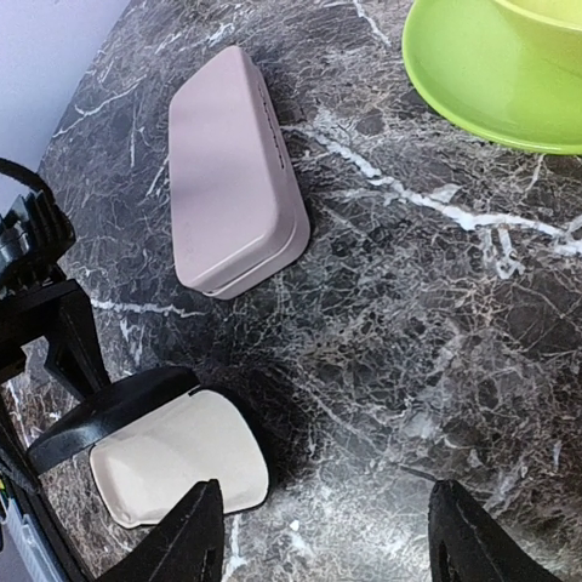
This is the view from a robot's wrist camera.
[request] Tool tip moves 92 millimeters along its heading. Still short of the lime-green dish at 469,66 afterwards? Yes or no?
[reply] yes
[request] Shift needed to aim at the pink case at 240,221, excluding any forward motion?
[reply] left: 39 millimeters; up: 36 millimeters
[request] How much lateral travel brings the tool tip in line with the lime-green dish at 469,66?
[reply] right: 67 millimeters
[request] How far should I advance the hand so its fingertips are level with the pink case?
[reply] 119 millimeters
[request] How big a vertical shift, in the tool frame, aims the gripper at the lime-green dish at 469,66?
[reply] up: 111 millimeters
